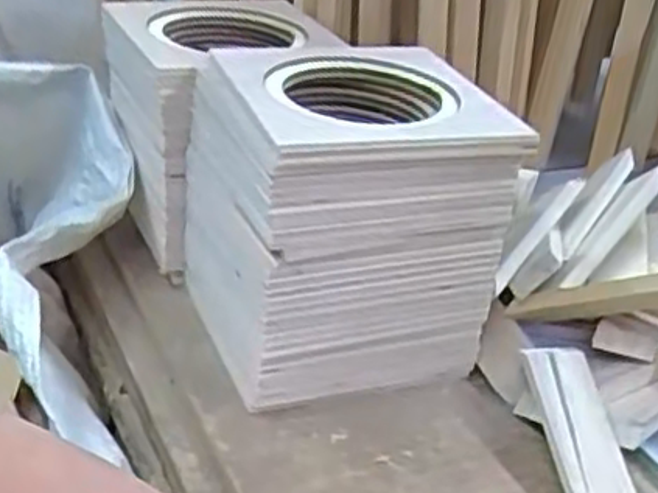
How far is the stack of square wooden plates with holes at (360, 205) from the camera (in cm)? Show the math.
Edge pixels: (360, 47), (360, 390)
True size ≈ 17.7 cm
Size in pixels = 390 − 47 = 343 px
Focal length ≈ 940 px
Distance from the camera = focal length × true size / size in pixels = 940 × 17.7 / 343 = 48.5 cm
